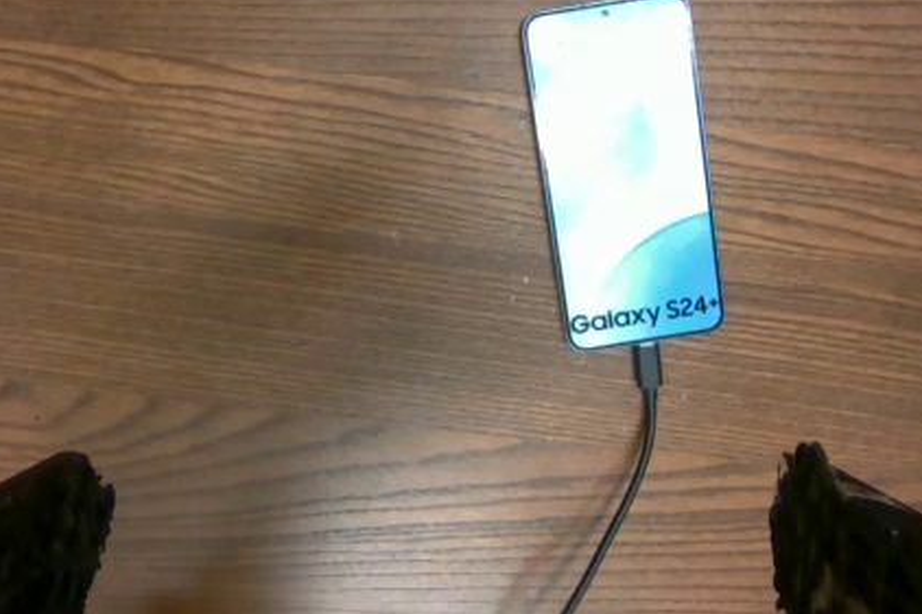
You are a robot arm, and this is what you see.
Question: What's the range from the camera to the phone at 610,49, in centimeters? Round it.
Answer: The depth is 32 centimeters.

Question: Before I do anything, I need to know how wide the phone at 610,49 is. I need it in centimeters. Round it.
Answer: Something like 7 centimeters.

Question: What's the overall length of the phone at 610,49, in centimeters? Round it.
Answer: It measures roughly 16 centimeters.

